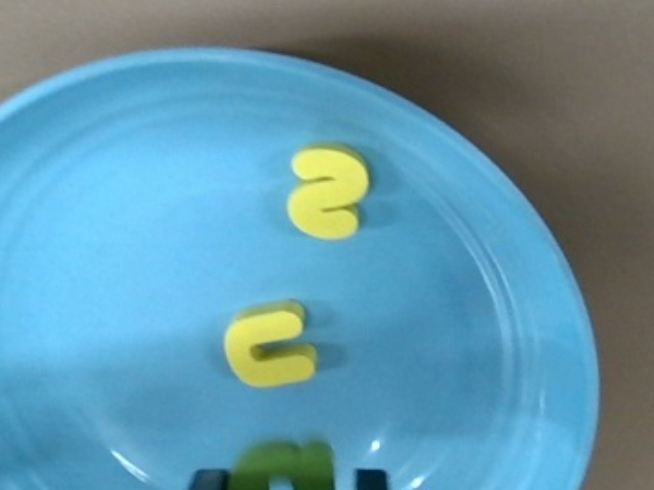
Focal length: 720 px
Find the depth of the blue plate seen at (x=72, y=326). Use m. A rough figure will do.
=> 0.21
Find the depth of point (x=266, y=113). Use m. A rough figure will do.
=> 0.18
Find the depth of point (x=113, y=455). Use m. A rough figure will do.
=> 0.23
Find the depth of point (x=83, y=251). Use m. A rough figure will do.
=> 0.20
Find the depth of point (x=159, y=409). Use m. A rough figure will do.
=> 0.22
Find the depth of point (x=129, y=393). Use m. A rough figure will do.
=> 0.22
